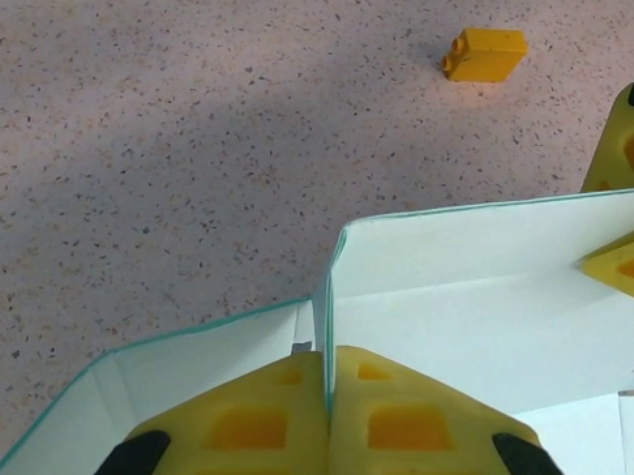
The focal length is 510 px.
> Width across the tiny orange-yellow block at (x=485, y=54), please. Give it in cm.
4.5
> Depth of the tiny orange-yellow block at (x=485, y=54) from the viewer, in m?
0.296
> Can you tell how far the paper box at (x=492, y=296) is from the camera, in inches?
5.1
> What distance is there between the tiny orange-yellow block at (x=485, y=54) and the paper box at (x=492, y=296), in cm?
20.5
